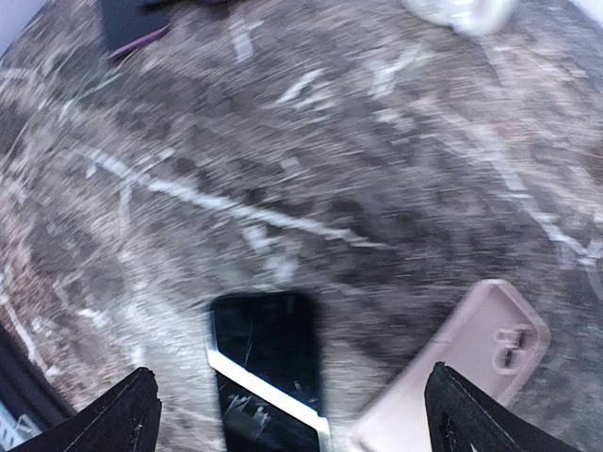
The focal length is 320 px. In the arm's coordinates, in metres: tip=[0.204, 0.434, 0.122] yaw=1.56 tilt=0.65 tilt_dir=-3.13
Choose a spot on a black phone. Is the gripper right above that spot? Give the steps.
Black phone: at (262, 344)
Spot straight below the gripper: (298, 342)
Error right in the picture ≈ -0.023 m
Error up in the picture ≈ -0.001 m
Picture right, in the arm's axes = (cos(yaw), sin(yaw)) = (cos(1.56), sin(1.56)) = (0.011, 1.000)
Picture up, in the arm's axes = (-sin(yaw), cos(yaw)) = (-1.000, 0.011)
Move = error right × picture right + error up × picture up = -0.023 × (0.011, 1.000) + (-0.001) × (-1.000, 0.011) = (0.001, -0.023) m
Goal = tip + move = (0.204, 0.434) + (0.001, -0.023) = (0.205, 0.411) m
Distance to move = √(0.001² + (-0.023)²) = 0.023 m
Lined up (within 0.02 m)? 0.023 ≥ 0.02, so no
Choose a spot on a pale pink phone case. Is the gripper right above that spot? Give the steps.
Pale pink phone case: at (493, 338)
Spot straight below the gripper: (298, 342)
Error right in the picture ≈ 0.139 m
Error up in the picture ≈ -0.007 m
Picture right, in the arm's axes = (cos(yaw), sin(yaw)) = (cos(1.56), sin(1.56)) = (0.011, 1.000)
Picture up, in the arm's axes = (-sin(yaw), cos(yaw)) = (-1.000, 0.011)
Move = error right × picture right + error up × picture up = 0.139 × (0.011, 1.000) + (-0.007) × (-1.000, 0.011) = (0.009, 0.139) m
Goal = tip + move = (0.204, 0.434) + (0.009, 0.139) = (0.213, 0.573) m
Distance to move = √(0.009² + 0.139²) = 0.139 m
Lined up (within 0.02 m)? 0.139 ≥ 0.02, so no
